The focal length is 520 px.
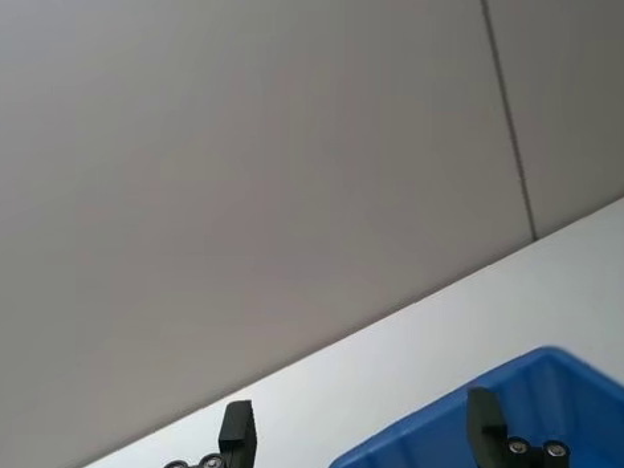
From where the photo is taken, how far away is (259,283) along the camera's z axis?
1.839ft

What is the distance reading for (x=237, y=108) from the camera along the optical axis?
518 millimetres

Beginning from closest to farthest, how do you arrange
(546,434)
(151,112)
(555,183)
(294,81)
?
(546,434)
(151,112)
(294,81)
(555,183)

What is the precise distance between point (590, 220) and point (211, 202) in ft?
1.57

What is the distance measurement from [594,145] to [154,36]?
540mm

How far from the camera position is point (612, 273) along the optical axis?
53.1 cm

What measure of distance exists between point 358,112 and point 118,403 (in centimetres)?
39.2

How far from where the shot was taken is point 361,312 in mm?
606

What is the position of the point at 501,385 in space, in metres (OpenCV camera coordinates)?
(0.126, 0.101, 0.342)

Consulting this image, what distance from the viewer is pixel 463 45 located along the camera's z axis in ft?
1.89

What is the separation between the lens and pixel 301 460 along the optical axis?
1.433 feet

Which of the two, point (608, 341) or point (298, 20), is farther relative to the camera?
point (298, 20)

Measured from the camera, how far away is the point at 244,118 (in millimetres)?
522

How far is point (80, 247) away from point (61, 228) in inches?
0.93

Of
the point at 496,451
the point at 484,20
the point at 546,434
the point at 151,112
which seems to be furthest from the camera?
the point at 484,20

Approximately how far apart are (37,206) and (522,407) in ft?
1.44

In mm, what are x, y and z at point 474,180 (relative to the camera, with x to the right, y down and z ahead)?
(194, -63, 616)

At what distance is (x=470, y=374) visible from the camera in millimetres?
463

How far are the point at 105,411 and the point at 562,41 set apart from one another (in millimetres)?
658

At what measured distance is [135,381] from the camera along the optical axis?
1.769 ft

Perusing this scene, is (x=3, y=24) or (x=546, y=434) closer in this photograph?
(x=546, y=434)

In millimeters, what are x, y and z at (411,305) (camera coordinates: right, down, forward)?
(117, 84, 611)

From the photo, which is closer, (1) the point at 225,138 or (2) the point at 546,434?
(2) the point at 546,434
